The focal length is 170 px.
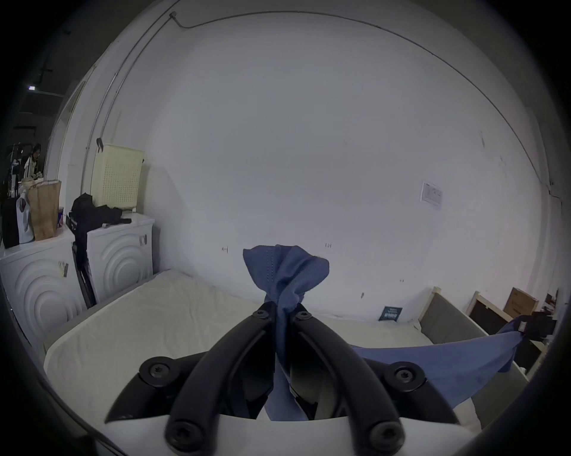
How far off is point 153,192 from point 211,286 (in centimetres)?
92.0

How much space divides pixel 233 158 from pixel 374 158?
0.889m

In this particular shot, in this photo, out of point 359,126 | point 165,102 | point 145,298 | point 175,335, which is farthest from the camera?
point 165,102

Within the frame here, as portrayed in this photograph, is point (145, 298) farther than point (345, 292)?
No

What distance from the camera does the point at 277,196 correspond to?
99.9cm

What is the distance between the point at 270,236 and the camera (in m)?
1.038

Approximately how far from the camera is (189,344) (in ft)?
1.750

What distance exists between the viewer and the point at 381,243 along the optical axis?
0.968 metres

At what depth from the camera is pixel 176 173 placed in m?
1.056

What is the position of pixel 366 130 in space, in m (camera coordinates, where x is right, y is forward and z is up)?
(0.510, 0.872, 0.623)

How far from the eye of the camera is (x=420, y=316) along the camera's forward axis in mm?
920

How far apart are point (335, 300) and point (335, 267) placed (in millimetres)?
246

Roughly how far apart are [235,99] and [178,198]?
826 millimetres

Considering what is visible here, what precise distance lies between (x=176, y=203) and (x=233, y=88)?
3.128 ft

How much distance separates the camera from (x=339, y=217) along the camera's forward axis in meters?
0.977

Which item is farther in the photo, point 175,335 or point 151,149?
point 151,149

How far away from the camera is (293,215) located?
100.5 cm

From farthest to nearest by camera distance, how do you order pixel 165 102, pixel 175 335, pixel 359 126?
pixel 165 102 → pixel 359 126 → pixel 175 335

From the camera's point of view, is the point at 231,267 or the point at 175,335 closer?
the point at 175,335

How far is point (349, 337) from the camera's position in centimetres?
80.9

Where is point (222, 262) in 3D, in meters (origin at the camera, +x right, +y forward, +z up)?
(-0.432, 1.098, -0.232)

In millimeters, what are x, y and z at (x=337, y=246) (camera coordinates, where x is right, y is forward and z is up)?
(319, 1001, -107)

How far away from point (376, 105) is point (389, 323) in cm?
154.4
